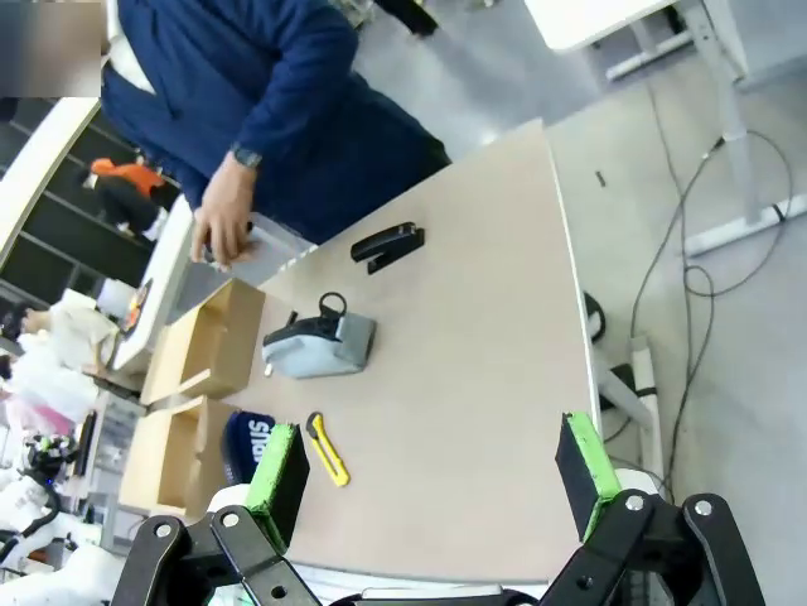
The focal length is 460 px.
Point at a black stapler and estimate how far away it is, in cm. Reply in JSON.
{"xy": [391, 245], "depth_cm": 69.5}
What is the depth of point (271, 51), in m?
0.676
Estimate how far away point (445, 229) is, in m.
0.673
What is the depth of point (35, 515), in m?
0.802
